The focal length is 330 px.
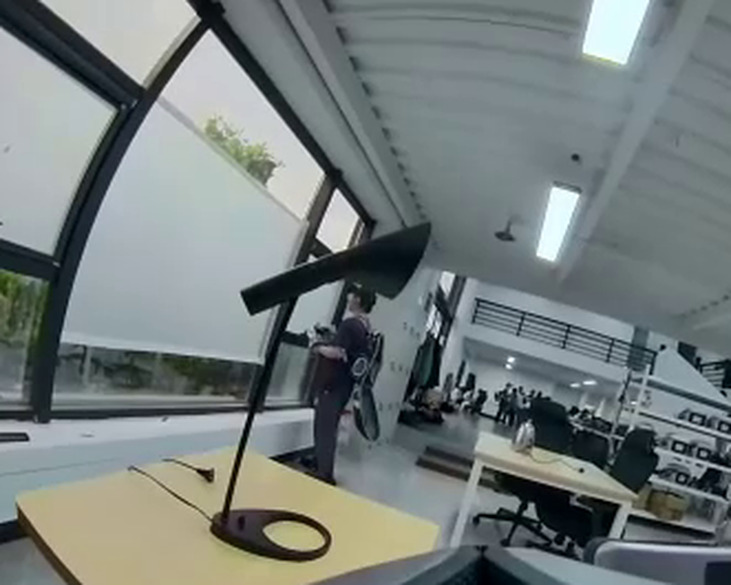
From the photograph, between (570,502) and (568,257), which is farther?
(568,257)

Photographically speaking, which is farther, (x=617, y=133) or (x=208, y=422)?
(x=208, y=422)

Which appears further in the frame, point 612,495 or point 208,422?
point 208,422

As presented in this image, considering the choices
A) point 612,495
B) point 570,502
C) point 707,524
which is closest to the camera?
point 612,495

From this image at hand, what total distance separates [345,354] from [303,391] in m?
1.091

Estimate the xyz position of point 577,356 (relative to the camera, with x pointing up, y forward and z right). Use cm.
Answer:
(-82.9, 414.3, 305.6)

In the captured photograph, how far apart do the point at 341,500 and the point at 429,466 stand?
3.342m

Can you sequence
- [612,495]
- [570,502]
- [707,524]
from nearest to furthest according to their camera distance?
[612,495], [570,502], [707,524]

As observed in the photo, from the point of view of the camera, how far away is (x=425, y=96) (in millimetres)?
2330

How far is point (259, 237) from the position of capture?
2.664 m

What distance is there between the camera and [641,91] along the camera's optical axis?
1363 millimetres

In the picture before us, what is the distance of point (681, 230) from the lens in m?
2.065

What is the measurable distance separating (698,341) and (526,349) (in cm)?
248.6

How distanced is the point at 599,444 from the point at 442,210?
3523 mm

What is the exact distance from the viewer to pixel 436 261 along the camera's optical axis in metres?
4.956

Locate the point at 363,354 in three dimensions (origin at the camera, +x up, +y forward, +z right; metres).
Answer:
(-0.506, 2.802, -0.029)

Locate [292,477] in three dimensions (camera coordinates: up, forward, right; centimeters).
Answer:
(-46.3, 80.3, -21.3)

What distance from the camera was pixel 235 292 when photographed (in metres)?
2.554

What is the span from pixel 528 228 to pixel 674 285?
72.35 inches

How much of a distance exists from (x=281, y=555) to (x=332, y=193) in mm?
3060

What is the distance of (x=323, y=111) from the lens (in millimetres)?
2452

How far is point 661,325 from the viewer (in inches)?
128.91

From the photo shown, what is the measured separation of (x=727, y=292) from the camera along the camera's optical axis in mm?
2259
